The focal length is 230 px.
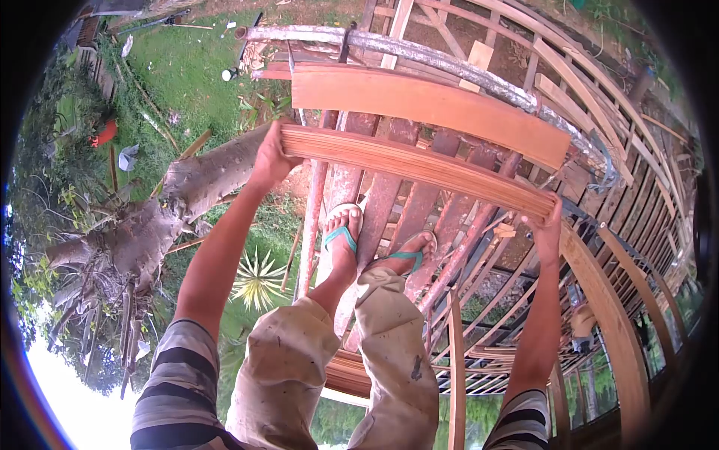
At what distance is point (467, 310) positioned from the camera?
3.02 metres

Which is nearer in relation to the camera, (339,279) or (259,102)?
(339,279)

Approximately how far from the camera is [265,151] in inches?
14.88

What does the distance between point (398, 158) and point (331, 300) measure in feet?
1.21

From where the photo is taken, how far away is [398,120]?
0.46 meters

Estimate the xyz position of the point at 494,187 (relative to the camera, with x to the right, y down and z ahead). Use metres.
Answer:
(0.257, -0.077, 0.379)

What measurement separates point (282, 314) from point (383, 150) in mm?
344

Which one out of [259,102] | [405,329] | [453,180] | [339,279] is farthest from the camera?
[259,102]

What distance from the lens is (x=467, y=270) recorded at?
212.5 centimetres

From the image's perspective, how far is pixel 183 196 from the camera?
1.00 meters

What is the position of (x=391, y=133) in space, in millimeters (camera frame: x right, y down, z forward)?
(70, -207, 474)

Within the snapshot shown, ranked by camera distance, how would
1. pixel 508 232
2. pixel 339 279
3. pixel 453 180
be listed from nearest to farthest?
pixel 453 180, pixel 339 279, pixel 508 232

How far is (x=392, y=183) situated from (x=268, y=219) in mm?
2659

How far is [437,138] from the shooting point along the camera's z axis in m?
0.46

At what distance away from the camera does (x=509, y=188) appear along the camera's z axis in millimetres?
374

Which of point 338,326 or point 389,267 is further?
point 338,326

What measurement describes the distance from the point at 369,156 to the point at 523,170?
7.563ft

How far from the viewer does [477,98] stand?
0.33 meters

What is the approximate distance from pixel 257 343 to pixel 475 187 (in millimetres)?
482

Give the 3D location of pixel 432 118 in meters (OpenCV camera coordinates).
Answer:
(0.134, -0.201, 0.375)

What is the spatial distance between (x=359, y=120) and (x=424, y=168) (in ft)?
0.62

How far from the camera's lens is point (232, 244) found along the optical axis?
31.5cm
